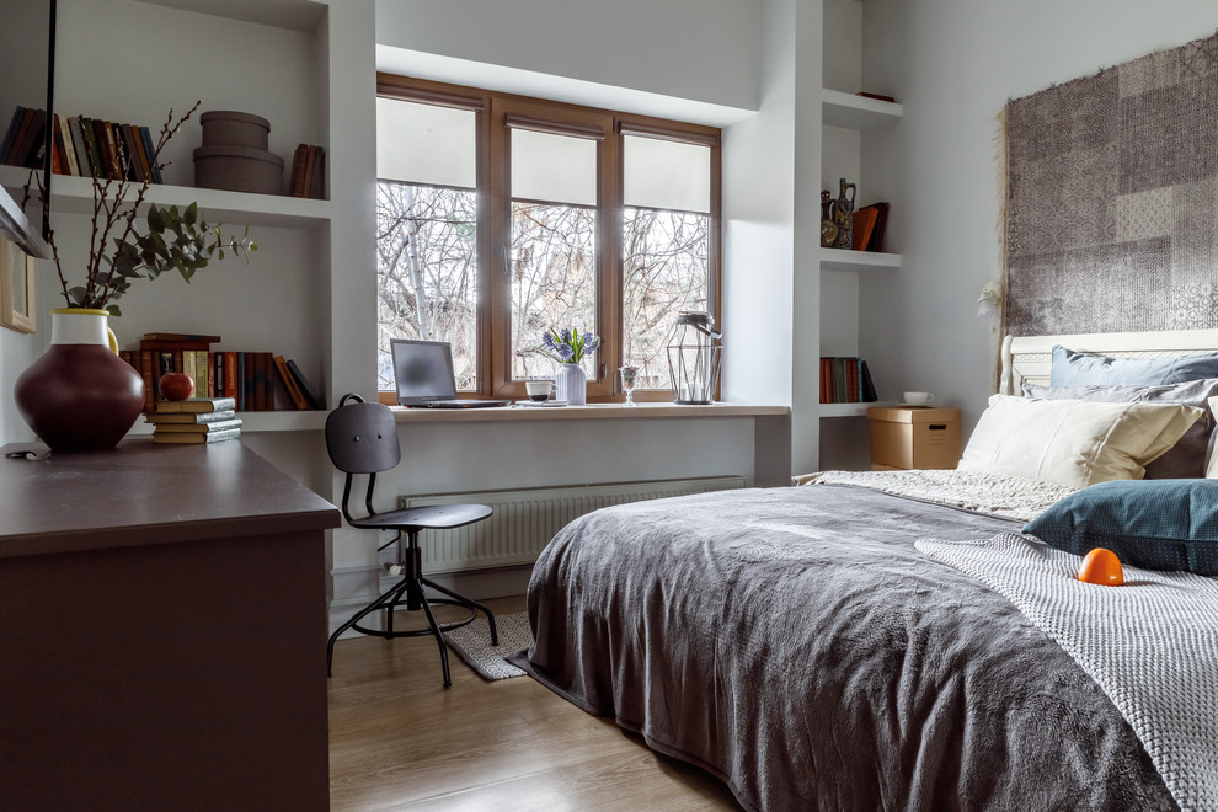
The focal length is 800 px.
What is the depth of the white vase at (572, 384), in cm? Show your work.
Edge pixels: (570, 363), (570, 405)
Real size ≈ 19.1 cm
Size in pixels = 405 − 363 = 42 px
Depth = focal length × real size / size in pixels = 800 × 19.1 / 42 = 363.8 cm
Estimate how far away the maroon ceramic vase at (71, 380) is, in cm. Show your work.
Edge pixels: (79, 308), (79, 452)
Real size ≈ 27.7 cm
Size in pixels = 452 − 308 = 144 px
Depth = focal length × real size / size in pixels = 800 × 27.7 / 144 = 153.9 cm
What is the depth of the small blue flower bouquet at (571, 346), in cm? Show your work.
Edge pixels: (542, 343), (600, 343)
Real size ≈ 26.7 cm
Size in pixels = 600 − 542 = 58 px
Depth = focal length × real size / size in pixels = 800 × 26.7 / 58 = 368.3 cm
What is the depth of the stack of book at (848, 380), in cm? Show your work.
Edge pixels: (819, 397), (877, 397)
Real size ≈ 30.0 cm
Size in pixels = 877 − 819 = 58 px
Depth = focal length × real size / size in pixels = 800 × 30.0 / 58 = 413.8 cm
